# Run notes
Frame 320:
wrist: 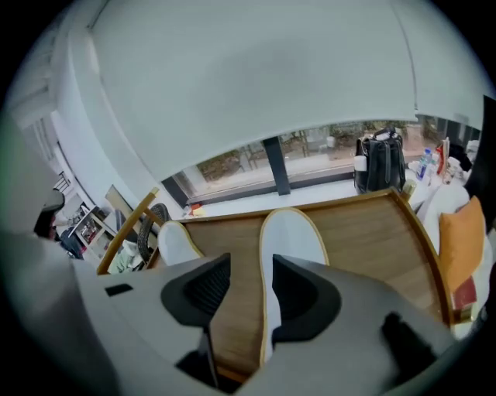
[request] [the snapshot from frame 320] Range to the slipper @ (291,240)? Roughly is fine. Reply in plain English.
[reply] It's 7 inches away.
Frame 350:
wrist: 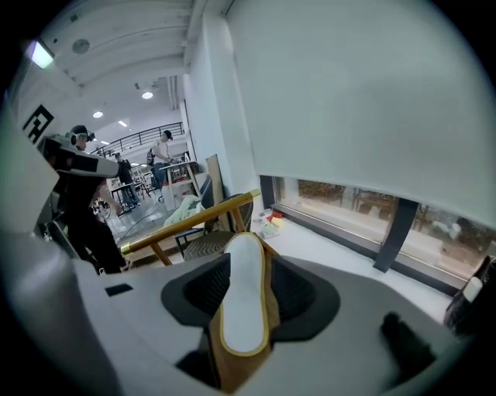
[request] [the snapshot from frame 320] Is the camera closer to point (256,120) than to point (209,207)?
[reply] yes
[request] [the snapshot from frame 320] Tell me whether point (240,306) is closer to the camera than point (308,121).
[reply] yes
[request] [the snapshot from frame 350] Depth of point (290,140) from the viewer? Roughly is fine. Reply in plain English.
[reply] I'd say 21 inches.
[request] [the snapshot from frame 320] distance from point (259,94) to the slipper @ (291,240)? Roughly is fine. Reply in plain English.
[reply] Approximately 20 inches.
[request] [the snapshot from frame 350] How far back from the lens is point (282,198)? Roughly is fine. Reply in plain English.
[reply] Looks like 45 inches.
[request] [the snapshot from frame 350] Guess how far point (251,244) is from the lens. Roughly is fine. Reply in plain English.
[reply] Roughly 11 inches.
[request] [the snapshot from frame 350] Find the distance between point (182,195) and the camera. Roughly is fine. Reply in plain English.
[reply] It's about 77 inches away.
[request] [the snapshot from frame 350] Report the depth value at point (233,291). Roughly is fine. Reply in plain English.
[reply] About 8 inches.
